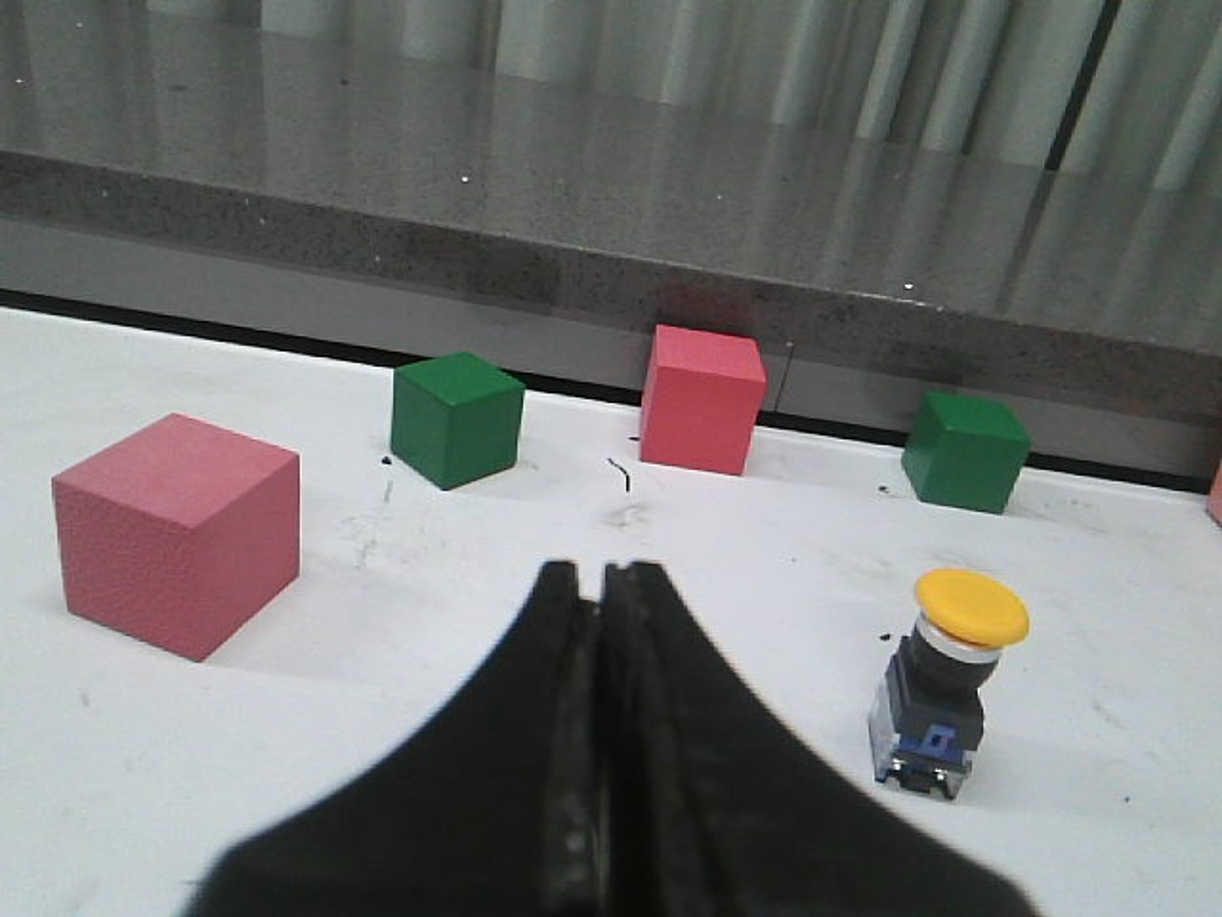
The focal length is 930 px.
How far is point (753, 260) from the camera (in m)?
0.570
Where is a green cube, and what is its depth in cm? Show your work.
Pixel: (455, 419)
Edges: (458, 354), (458, 484)
Size in pixels = 484 - 354 = 130 px
Actual size ≈ 6.9 cm
Distance from the camera = focal length * actual size / size in pixels = 930 * 6.9 / 130 = 49.4 cm
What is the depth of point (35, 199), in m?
0.543
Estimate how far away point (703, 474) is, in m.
0.521
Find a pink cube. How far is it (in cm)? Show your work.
Pixel: (180, 520)
Edges: (52, 492), (297, 573)
Size in pixels = sqrt((297 - 52)^2 + (573 - 492)^2) = 258 px
Actual size ≈ 9.4 cm
Distance from the camera = focal length * actual size / size in pixels = 930 * 9.4 / 258 = 33.9 cm
